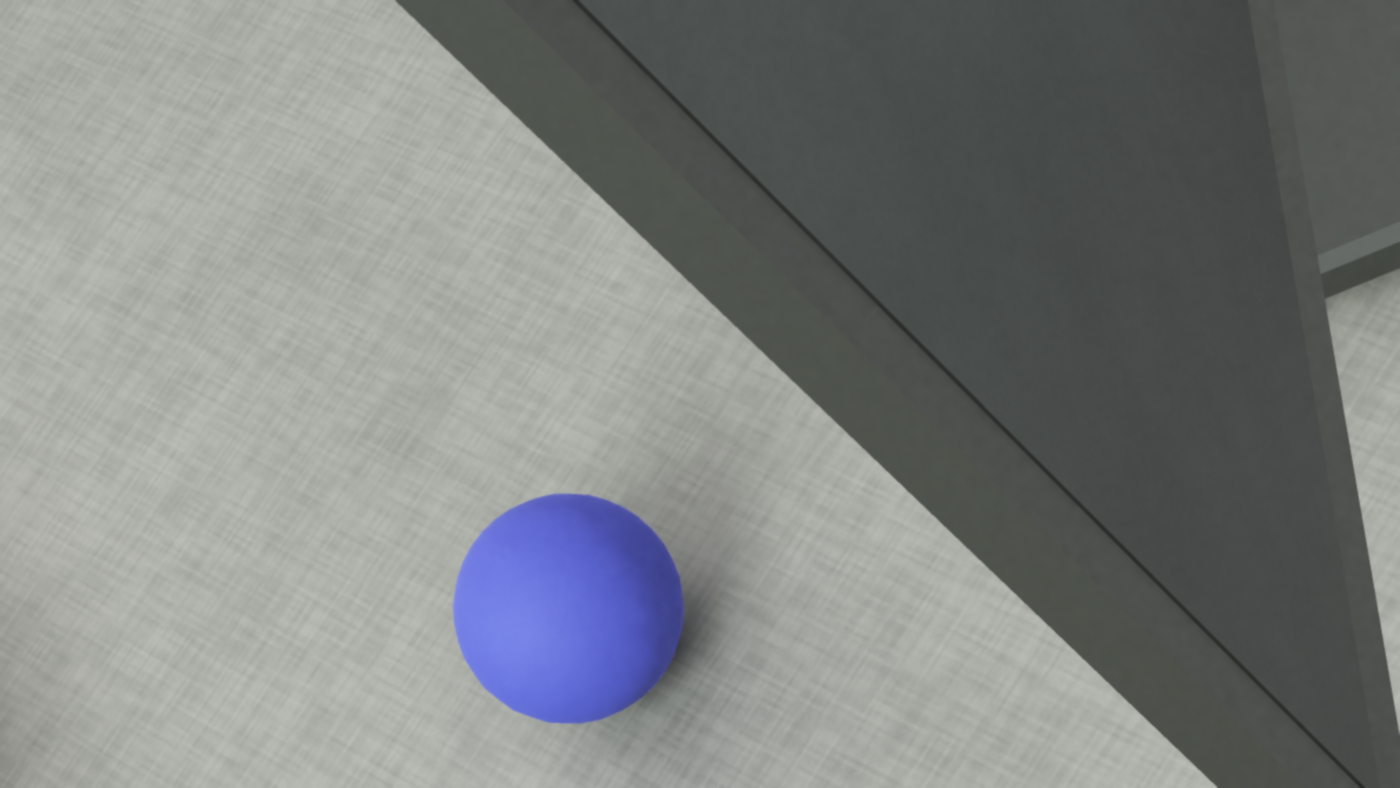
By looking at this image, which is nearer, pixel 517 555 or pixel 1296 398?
pixel 1296 398

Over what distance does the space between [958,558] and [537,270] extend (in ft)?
0.392

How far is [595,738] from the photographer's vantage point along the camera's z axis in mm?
835

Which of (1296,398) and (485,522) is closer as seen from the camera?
(1296,398)

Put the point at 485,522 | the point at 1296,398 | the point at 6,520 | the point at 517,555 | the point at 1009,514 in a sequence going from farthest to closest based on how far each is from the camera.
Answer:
the point at 6,520
the point at 485,522
the point at 517,555
the point at 1296,398
the point at 1009,514

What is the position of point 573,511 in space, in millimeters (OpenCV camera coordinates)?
(-20, 19, 817)

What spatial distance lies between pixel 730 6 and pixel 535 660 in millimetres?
305

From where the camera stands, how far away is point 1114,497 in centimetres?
56.3

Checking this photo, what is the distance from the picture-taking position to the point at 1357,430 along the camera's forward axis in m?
0.782

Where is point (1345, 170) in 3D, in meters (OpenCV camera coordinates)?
(0.100, -0.035, 0.796)

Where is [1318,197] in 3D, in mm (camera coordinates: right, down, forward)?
(96, -30, 796)

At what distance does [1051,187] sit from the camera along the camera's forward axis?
1.914ft

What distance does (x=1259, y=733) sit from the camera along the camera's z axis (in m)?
0.578

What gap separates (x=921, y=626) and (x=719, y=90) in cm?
31.2

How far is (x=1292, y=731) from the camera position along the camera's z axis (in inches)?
23.16

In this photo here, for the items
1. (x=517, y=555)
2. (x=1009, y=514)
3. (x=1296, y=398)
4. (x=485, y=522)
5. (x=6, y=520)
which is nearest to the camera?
(x=1009, y=514)

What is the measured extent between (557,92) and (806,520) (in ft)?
1.176

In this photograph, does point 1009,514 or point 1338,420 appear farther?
point 1338,420

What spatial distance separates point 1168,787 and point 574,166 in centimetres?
30.1

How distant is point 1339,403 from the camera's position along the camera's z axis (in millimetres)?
652

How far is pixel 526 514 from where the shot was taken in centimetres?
81.8

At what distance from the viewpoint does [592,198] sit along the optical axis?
899 millimetres

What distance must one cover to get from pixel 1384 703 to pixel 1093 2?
92 mm
